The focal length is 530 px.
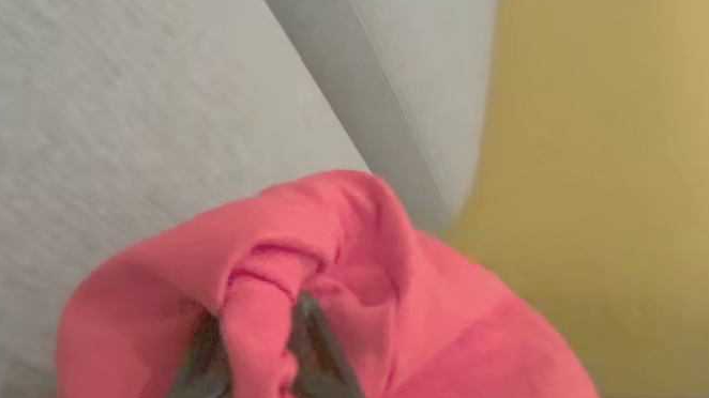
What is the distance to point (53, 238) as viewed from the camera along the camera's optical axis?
125mm

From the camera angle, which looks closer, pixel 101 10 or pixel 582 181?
pixel 101 10

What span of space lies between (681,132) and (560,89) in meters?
0.172

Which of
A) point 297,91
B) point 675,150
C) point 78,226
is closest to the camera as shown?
point 78,226

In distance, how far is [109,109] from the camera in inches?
5.94

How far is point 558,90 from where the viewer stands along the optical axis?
841 mm

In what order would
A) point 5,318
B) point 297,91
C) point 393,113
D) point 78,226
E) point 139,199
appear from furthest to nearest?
1. point 393,113
2. point 297,91
3. point 139,199
4. point 78,226
5. point 5,318

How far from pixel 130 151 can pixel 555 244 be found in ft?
2.037

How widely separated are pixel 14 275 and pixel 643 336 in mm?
696

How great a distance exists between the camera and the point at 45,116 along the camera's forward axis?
130 mm

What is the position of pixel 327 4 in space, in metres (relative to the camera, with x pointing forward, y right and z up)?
(0.447, -0.024, 0.157)

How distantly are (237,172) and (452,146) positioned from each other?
1.528ft

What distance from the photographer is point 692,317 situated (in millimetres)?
623

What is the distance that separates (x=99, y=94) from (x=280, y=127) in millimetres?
103

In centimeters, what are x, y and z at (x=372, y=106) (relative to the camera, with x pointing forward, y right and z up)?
(52.2, 1.5, 8.7)

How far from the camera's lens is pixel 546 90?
2.783ft

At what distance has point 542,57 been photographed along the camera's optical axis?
89.5cm

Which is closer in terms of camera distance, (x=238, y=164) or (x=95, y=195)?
(x=95, y=195)

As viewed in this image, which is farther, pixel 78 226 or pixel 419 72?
pixel 419 72

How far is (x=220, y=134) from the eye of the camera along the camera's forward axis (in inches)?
7.84

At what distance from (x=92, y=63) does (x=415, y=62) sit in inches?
16.57

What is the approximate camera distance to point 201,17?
8.02 inches

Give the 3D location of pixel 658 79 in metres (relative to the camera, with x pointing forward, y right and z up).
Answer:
(0.794, 0.402, 0.157)
